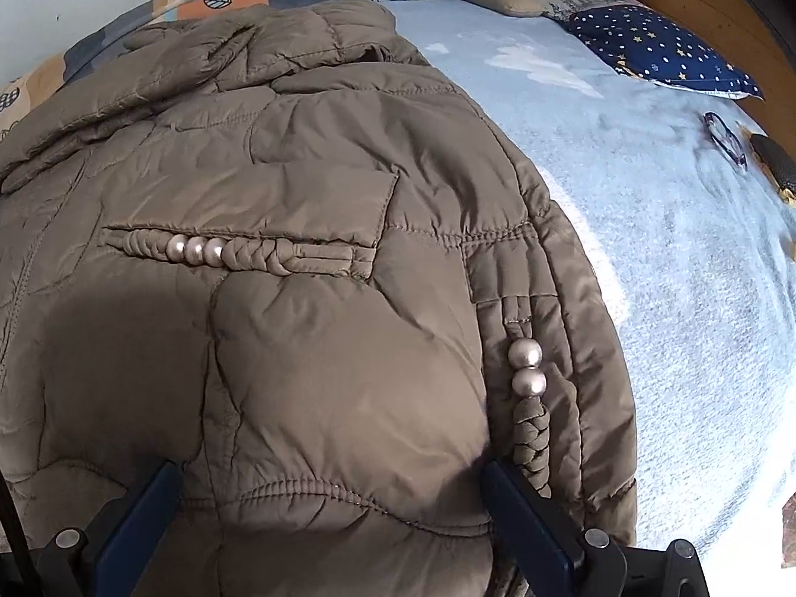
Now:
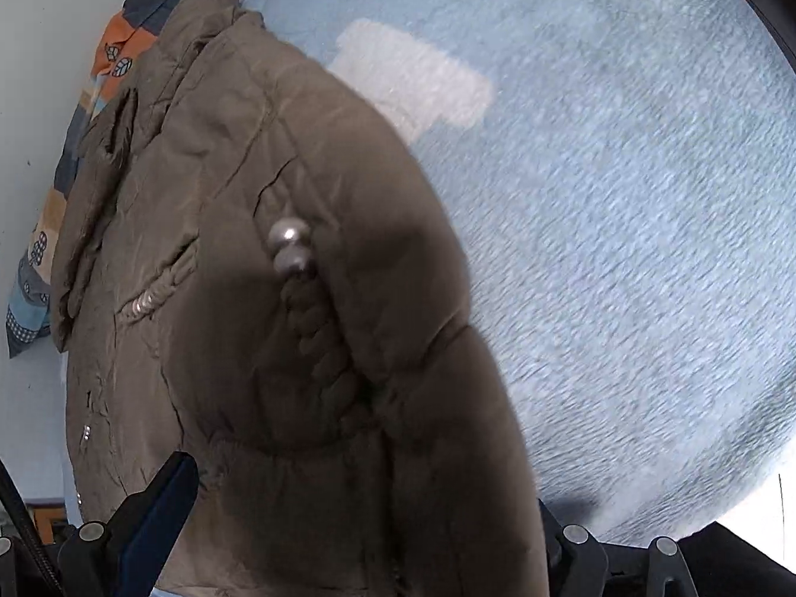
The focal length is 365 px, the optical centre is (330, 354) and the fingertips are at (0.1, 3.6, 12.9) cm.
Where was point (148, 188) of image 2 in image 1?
[249, 129]
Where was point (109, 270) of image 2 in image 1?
[110, 172]
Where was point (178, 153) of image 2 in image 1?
[346, 137]
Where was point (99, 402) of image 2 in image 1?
out of view
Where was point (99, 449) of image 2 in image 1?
out of view
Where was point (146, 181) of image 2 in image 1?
[244, 121]
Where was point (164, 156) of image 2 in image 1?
[315, 124]
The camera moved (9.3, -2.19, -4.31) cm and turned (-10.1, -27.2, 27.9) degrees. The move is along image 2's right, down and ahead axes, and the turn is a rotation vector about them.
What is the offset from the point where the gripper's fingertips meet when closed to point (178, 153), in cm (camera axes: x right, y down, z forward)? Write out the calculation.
Same point in image 1: (346, 137)
Lens distortion: too large to triangulate
Depth by eye: about 16.8 cm
Right of the camera: about -8.4 cm
Down from the camera: about -11.2 cm
From the fingertips = (right, down, depth) - fingertips = (-8.4, -11.2, 16.8) - (0.1, 3.6, 12.9) = (-8.5, -14.8, 3.9) cm
Between the fingers? no
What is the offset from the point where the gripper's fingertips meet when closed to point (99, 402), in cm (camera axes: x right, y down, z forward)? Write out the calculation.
Same point in image 1: out of view, so can't triangulate
Depth by eye: about 27.4 cm
Right of the camera: about -20.4 cm
Down from the camera: about 4.2 cm
From the fingertips = (right, down, depth) - fingertips = (-20.4, 4.2, 27.4) - (0.1, 3.6, 12.9) = (-20.5, 0.6, 14.5) cm
Between the fingers? no
